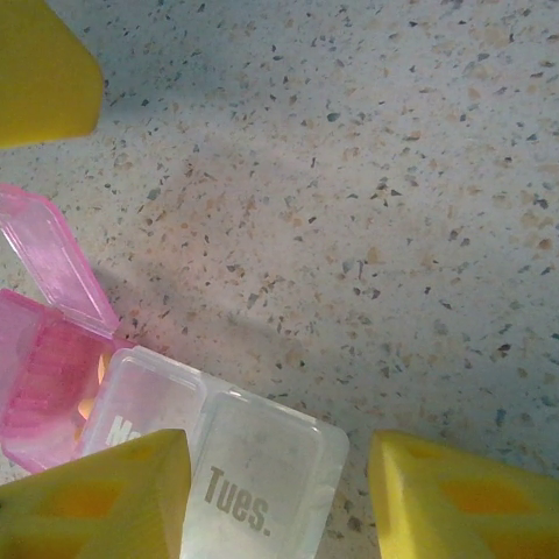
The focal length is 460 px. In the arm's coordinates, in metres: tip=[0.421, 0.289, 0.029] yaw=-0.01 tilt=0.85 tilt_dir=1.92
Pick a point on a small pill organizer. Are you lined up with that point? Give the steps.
Small pill organizer: at (46, 384)
Spot straight below the gripper: (290, 452)
Error right in the picture ≈ -0.074 m
Error up in the picture ≈ 0.017 m
Picture right, in the arm's axes = (cos(yaw), sin(yaw)) = (cos(-0.01), sin(-0.01)) = (1.000, -0.010)
Picture up, in the arm's axes = (-sin(yaw), cos(yaw)) = (0.010, 1.000)
Move = error right × picture right + error up × picture up = -0.074 × (1.000, -0.010) + 0.017 × (0.010, 1.000) = (-0.074, 0.018) m
Target = tip + move = (0.421, 0.289) + (-0.074, 0.018) = (0.347, 0.307) m
Length of the move = √((-0.074)² + 0.018²) = 0.076 m
Lined up (within 0.02 m)? 0.076 ≥ 0.02, so no
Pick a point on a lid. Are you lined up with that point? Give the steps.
Lid: at (90, 311)
Spot straight below the gripper: (290, 452)
Error right in the picture ≈ -0.058 m
Error up in the picture ≈ 0.037 m
Picture right, in the arm's axes = (cos(yaw), sin(yaw)) = (cos(-0.01), sin(-0.01)) = (1.000, -0.010)
Picture up, in the arm's axes = (-sin(yaw), cos(yaw)) = (0.010, 1.000)
Move = error right × picture right + error up × picture up = -0.058 × (1.000, -0.010) + 0.037 × (0.010, 1.000) = (-0.058, 0.038) m
Target = tip + move = (0.421, 0.289) + (-0.058, 0.038) = (0.363, 0.327) m
Length of the move = √((-0.058)² + 0.038²) = 0.069 m
Lined up (within 0.02 m)? 0.069 ≥ 0.02, so no
